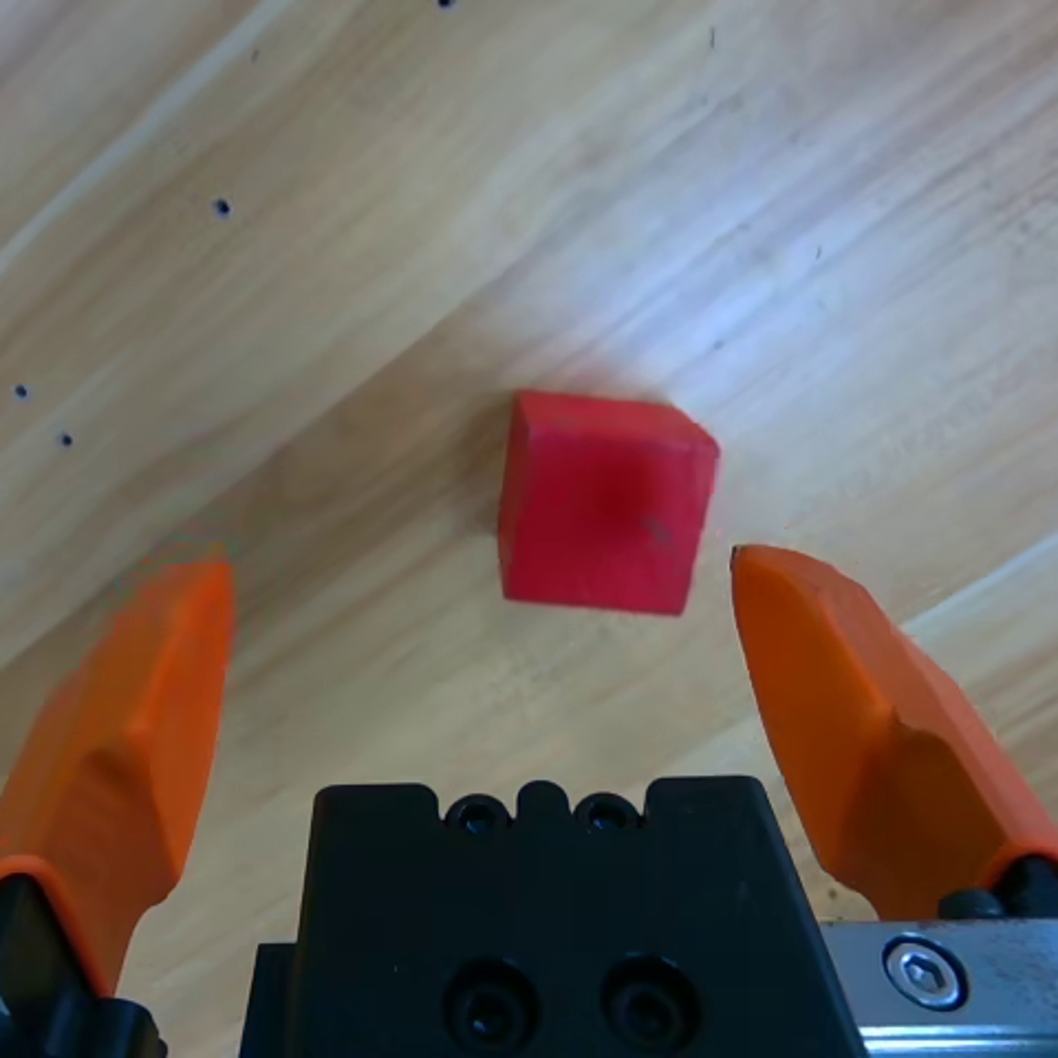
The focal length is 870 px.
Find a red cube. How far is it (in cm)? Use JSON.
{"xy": [611, 479], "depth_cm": 18.0}
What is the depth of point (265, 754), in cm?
25.3
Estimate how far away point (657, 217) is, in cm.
20.0
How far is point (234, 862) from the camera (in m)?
0.267
